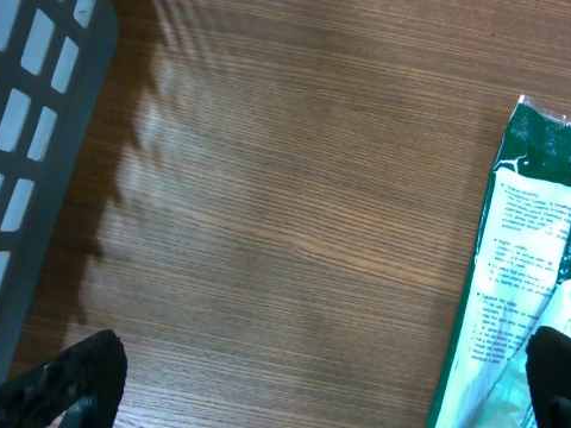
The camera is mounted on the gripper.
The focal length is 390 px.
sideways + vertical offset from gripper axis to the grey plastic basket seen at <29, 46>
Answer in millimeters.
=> 128 millimeters left; 65 millimeters up
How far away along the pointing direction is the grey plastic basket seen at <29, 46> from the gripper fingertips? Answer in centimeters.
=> approx. 10.9 centimeters
